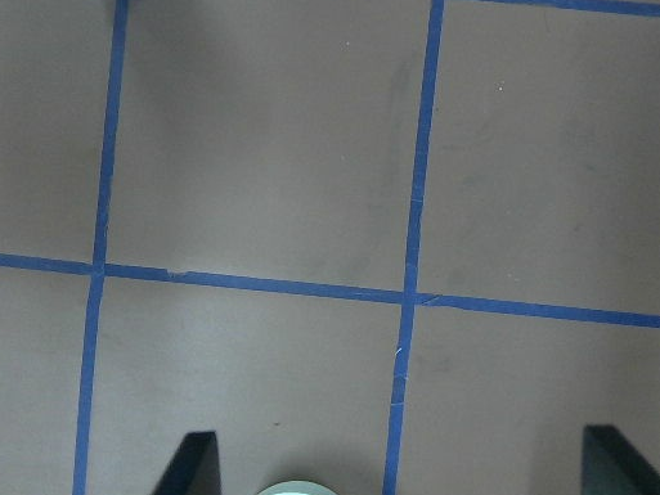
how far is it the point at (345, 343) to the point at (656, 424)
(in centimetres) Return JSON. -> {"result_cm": 25.2}
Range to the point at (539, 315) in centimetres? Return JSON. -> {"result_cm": 46.3}
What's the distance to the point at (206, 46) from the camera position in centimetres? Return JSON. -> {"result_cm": 46.3}
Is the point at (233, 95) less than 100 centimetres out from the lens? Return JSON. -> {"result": true}
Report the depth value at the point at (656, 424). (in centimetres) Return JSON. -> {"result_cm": 46.4}
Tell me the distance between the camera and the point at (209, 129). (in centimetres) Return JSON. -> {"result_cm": 46.8}
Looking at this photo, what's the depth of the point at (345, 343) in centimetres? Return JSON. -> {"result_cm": 47.4}
